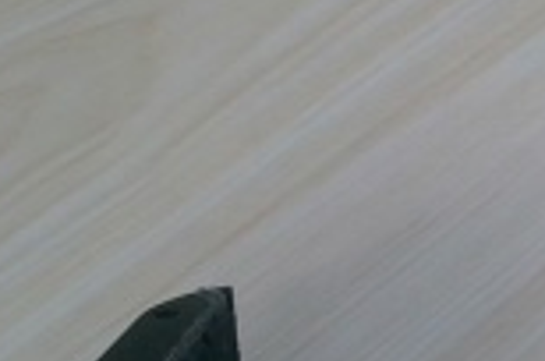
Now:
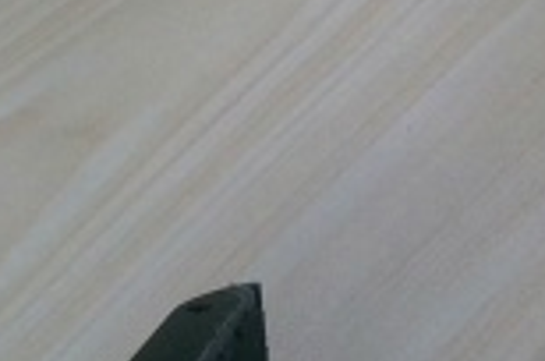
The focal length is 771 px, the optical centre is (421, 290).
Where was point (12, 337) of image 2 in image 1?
[277, 94]
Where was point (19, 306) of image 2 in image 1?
[284, 70]
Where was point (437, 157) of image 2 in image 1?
out of view
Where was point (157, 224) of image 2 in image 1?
[411, 20]
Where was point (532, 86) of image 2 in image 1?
out of view
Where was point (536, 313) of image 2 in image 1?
out of view
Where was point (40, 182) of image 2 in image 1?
out of view
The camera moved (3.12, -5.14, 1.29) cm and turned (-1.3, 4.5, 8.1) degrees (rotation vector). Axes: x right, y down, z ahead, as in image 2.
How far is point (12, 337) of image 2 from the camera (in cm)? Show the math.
In image 1: (277, 94)
Lens distortion: small
Corrected for the turn = (277, 94) rotated by (1.3, -4.5, -8.1) degrees = (184, 99)
Shift in y = 99 − 337 = -238 px
Pixels from centre = 99 − 290 = -191 px
Depth = (focal length × move down − pixels from centre × move ahead) ÷ shift = (771 × (-5.14) − (-191) × 1.29) ÷ (-238) = (-3962.94 − (-246.39)) ÷ (-238) = -3716.55 ÷ (-238) = 15.6 cm
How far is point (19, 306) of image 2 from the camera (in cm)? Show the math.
In image 1: (284, 70)
Lens distortion: small
Corrected for the turn = (284, 70) rotated by (1.3, -4.5, -8.1) degrees = (188, 73)
Shift in y = 73 − 306 = -233 px
Pixels from centre = 73 − 290 = -217 px
Depth = (focal length × move down − pixels from centre × move ahead) ÷ shift = (771 × (-5.14) − (-217) × 1.29) ÷ (-233) = (-3962.94 − (-279.93)) ÷ (-233) = -3683.01 ÷ (-233) = 15.8 cm
